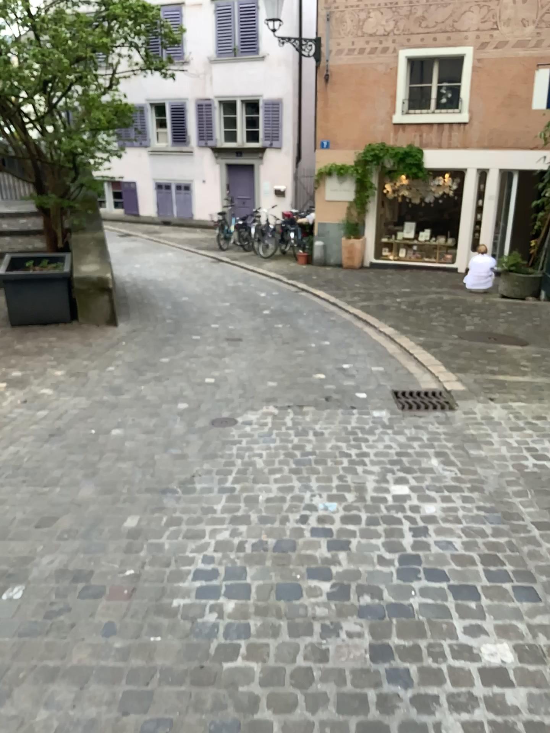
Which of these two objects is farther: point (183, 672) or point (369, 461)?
point (369, 461)

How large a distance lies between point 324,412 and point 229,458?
95 cm

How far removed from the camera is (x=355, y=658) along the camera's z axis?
196 cm

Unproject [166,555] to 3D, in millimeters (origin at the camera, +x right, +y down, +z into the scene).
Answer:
(-444, 814, 2537)

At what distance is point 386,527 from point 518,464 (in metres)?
1.03

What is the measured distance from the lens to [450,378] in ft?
15.9

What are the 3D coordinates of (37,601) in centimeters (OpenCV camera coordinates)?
(-87, 90, 227)

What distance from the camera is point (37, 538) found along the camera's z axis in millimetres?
2682

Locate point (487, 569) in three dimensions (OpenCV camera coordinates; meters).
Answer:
(0.83, 0.83, 2.40)

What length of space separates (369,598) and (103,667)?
946 millimetres

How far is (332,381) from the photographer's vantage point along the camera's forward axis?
4922 mm

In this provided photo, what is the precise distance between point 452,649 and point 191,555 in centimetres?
108

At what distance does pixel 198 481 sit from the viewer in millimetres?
3193

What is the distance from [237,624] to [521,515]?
4.69ft

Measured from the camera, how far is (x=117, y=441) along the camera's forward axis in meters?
3.72

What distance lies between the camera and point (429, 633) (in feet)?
6.79

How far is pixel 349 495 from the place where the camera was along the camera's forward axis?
119 inches

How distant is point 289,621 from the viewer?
214cm

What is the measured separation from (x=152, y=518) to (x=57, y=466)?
2.76 feet
